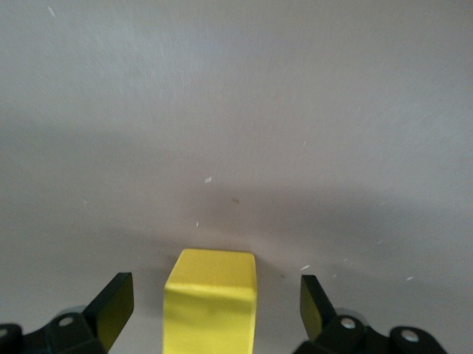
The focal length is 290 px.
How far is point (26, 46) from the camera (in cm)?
17.5
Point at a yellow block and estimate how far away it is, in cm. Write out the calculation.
Pixel: (211, 291)
Endpoints: (164, 300), (255, 304)
Apparent size = sqrt((255 - 164)**2 + (304 - 300)**2) = 91 px
Actual size ~ 4.7 cm
Depth = focal length * actual size / apparent size = 290 * 4.7 / 91 = 15.0 cm
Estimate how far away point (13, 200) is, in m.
0.19
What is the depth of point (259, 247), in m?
0.19
